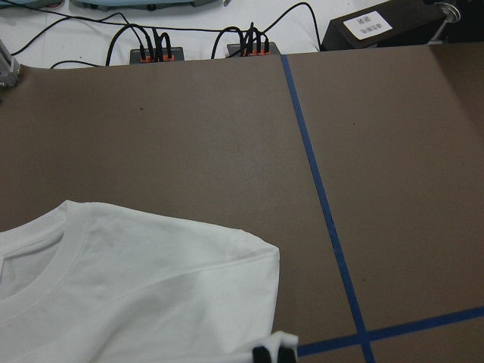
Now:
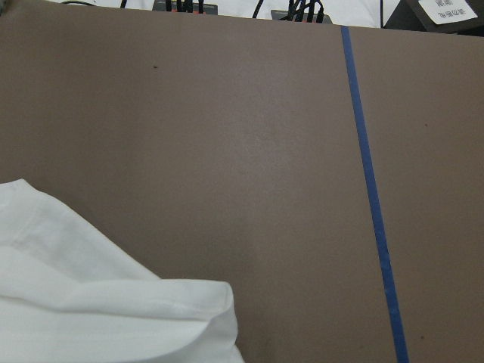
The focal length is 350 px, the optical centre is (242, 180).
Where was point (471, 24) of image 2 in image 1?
[388, 35]
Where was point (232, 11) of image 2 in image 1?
[195, 49]
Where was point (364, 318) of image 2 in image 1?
[320, 271]
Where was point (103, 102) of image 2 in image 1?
[106, 141]
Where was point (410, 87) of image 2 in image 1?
[339, 96]
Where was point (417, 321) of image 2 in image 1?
[359, 268]
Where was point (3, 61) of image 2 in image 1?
[23, 121]
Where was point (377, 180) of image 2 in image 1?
[320, 170]
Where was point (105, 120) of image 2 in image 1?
[109, 155]
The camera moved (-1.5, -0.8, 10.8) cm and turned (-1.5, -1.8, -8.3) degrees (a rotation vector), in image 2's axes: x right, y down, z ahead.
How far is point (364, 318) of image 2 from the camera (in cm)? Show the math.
Same point in image 1: (320, 271)
Lens distortion: small
Without the rotation = (320, 271) rotated by (1.5, 1.8, 8.3) degrees = (318, 273)
Shift in x = 318 - 364 = -46 px
Pixels from centre = 318 - 242 = 76 px
Depth = (focal length × move right - pixels from centre × move ahead) / shift = (350 × (-1.5) - 76 × 10.8) / (-46) = (-525 - 820.8) / (-46) = -1345.8 / (-46) = 29.3 cm
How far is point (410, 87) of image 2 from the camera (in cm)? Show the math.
Same point in image 1: (339, 96)
Lens distortion: small
Without the rotation = (339, 96) rotated by (1.5, 1.8, 8.3) degrees = (364, 101)
Shift in x = 364 - 410 = -46 px
Pixels from centre = 364 - 242 = 122 px
Depth = (focal length × move right - pixels from centre × move ahead) / shift = (350 × (-1.5) - 122 × 10.8) / (-46) = (-525 - 1317.6) / (-46) = -1842.6 / (-46) = 40.1 cm
